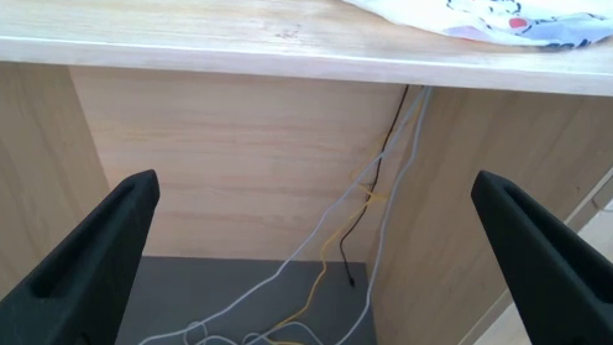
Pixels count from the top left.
Operator: distance camera the point at (398, 121)
I need it in cm. Round it.
Robot: 92 cm
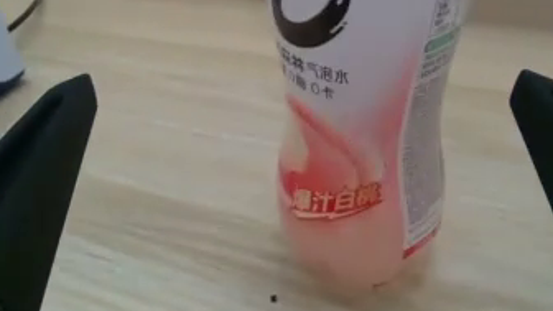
Operator: distance camera the point at (198, 50)
I need it in cm. Round it.
Robot: 39 cm
